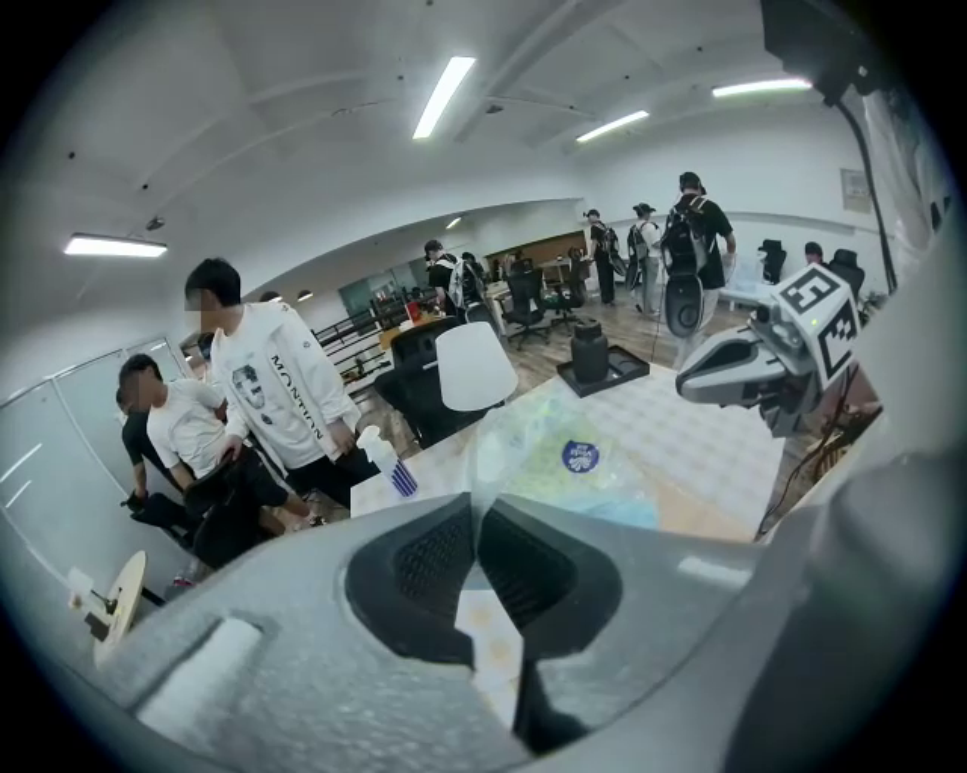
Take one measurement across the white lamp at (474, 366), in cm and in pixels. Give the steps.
Real size ≈ 18.0 cm
Endpoints: (440, 378), (507, 355)
Size in the image = √((507 - 440)² + (378 - 355)²) = 71 px
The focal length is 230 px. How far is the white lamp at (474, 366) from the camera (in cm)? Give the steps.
Distance from the camera = focal length × real size / size in the image = 230 × 18.0 / 71 = 58.3 cm
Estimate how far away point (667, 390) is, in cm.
64.7
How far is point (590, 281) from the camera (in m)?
4.857
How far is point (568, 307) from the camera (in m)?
2.956
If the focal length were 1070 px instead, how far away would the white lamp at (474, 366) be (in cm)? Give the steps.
Distance from the camera = focal length × real size / size in the image = 1070 × 18.0 / 71 = 271.3 cm
